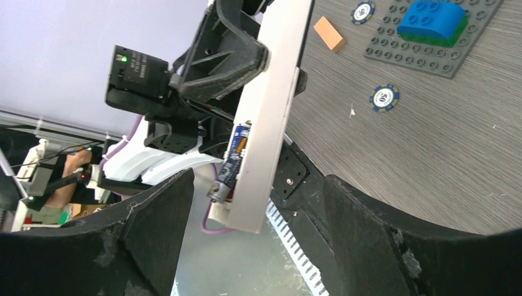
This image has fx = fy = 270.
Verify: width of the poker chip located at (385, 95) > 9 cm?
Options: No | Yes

No

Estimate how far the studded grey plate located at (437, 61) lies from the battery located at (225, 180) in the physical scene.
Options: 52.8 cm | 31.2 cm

31.2 cm

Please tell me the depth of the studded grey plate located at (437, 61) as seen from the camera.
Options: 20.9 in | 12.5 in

12.5 in

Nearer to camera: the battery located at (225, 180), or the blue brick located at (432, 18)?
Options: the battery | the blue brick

the battery

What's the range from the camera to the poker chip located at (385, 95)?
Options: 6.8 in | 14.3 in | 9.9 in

14.3 in

